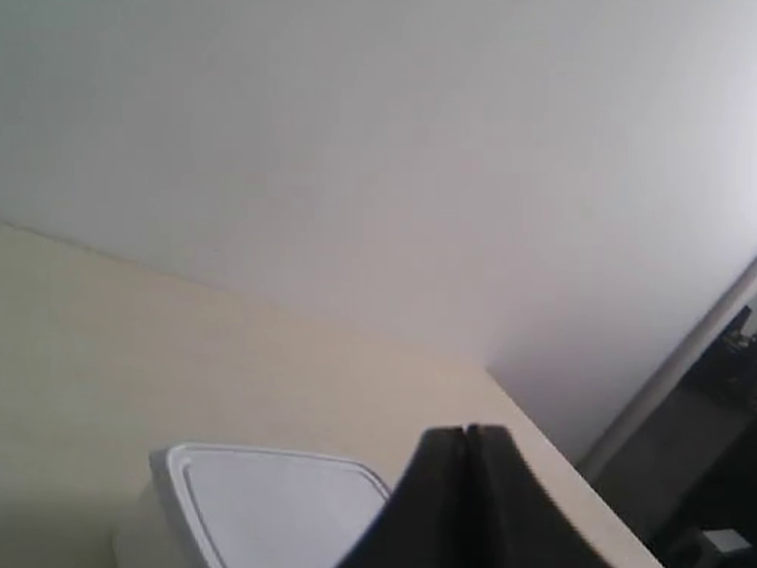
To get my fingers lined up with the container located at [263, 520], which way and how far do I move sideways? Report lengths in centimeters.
10.7 cm left
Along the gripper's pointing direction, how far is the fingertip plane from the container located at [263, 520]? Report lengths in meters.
0.232 m
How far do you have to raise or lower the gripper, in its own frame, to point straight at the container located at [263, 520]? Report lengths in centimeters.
19.0 cm down
